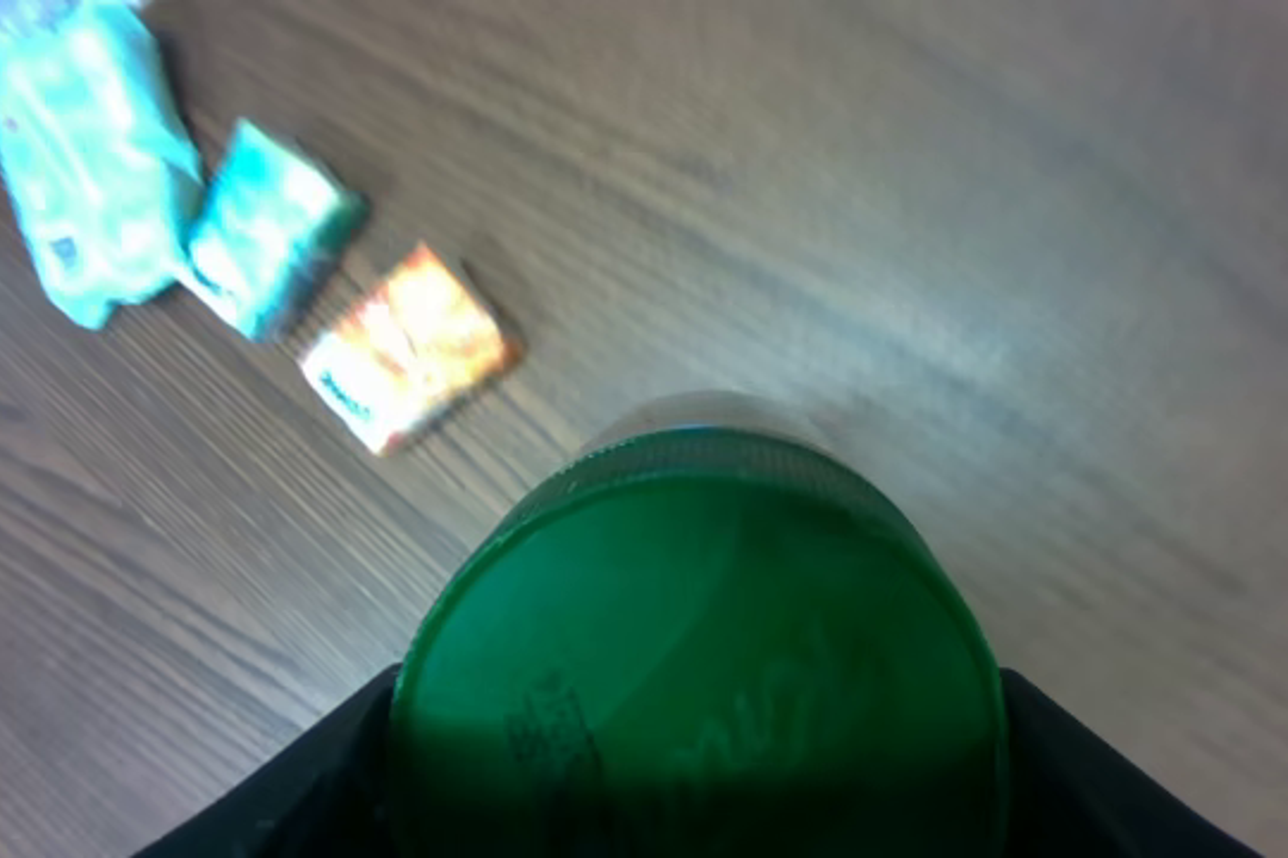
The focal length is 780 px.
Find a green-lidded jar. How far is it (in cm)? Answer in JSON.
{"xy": [697, 682], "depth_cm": 7.6}
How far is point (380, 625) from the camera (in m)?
0.34
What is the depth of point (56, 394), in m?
0.36
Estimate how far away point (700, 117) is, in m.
0.32
